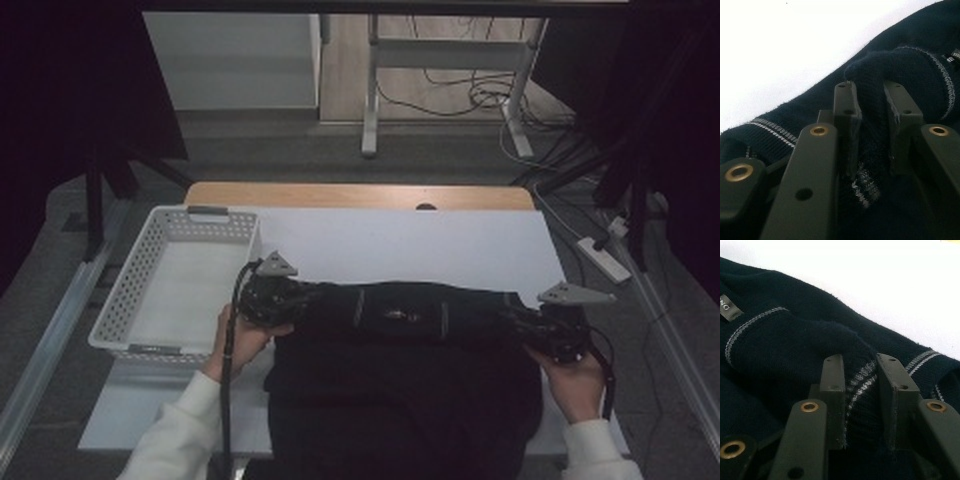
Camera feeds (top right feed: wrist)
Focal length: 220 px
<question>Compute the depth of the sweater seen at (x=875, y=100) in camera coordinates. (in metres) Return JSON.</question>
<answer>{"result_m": 0.107}</answer>
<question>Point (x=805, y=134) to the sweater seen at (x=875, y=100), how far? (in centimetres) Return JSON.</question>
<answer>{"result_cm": 4.3}</answer>
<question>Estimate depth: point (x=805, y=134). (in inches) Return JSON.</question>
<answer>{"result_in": 3.2}</answer>
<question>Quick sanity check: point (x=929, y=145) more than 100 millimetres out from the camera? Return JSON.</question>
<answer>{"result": false}</answer>
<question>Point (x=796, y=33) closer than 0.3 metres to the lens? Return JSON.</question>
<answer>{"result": true}</answer>
